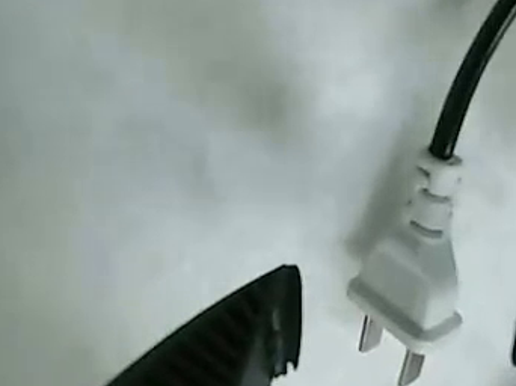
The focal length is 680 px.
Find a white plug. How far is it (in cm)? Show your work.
Location: (403, 287)
Opposite edges: (361, 269), (456, 269)
Span in the image = 456 - 361 = 95 px
Actual span ≈ 2.0 cm
Distance from the camera = focal length × actual span / span in the image = 680 × 2.0 / 95 = 14.3 cm
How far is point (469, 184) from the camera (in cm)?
14.3
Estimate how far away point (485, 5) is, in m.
0.125
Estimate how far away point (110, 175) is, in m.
0.146
